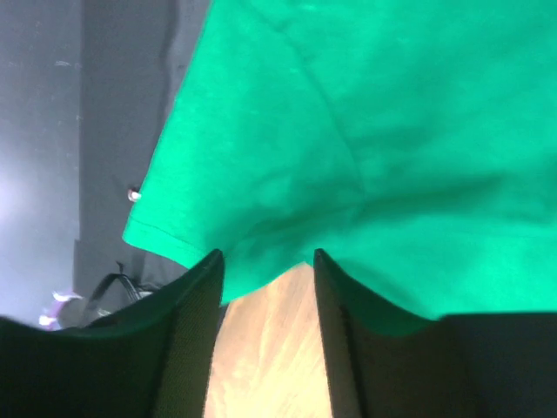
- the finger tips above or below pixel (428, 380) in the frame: above
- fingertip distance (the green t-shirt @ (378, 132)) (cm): 8.2
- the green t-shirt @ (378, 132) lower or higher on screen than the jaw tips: higher
